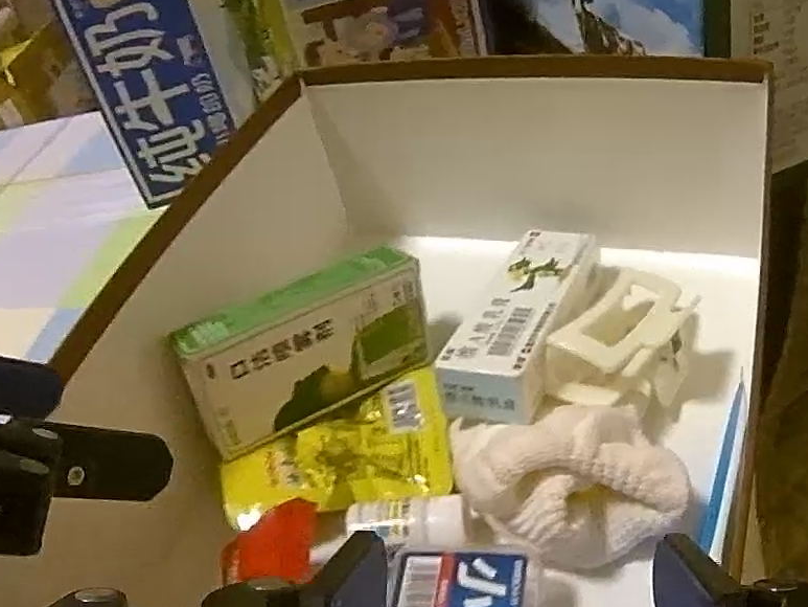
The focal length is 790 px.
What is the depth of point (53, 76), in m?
1.10
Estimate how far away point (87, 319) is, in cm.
27.4
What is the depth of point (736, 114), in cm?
34.5
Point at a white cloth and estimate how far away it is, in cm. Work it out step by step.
Position in the image: (576, 486)
Endpoints: (467, 505), (686, 469)
Span in the image = √((686 − 467)² + (505 − 469)²) = 222 px
Actual span ≈ 8.2 cm
Distance = focal length × actual span ÷ span in the image = 790 × 8.2 ÷ 222 = 29.2 cm
